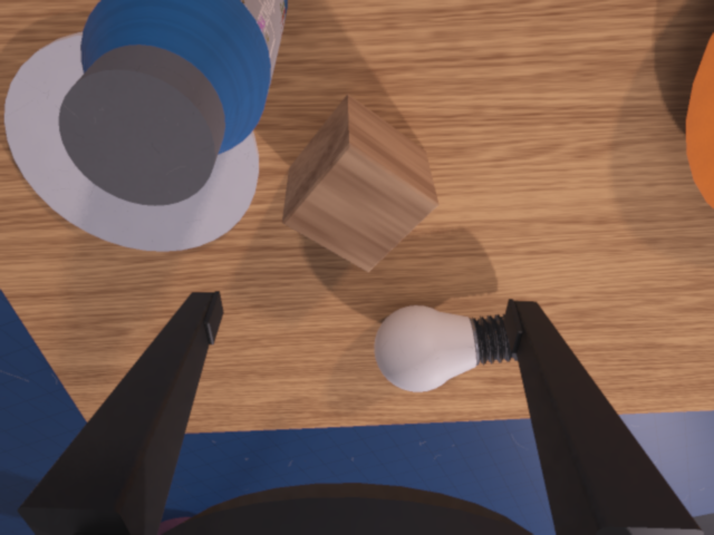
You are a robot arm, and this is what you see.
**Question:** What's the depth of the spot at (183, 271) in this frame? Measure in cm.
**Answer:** Roughly 27.3 centimetres.

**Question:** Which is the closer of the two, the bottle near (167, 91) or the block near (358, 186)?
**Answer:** The bottle, by the look of it.

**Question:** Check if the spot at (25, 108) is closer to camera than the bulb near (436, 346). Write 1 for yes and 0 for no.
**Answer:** 1

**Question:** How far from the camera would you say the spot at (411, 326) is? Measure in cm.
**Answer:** Roughly 26.6 centimetres.

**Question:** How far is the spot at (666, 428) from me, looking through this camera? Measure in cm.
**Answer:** Maybe 38.4 centimetres.

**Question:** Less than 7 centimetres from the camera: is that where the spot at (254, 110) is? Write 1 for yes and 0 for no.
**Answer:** 0

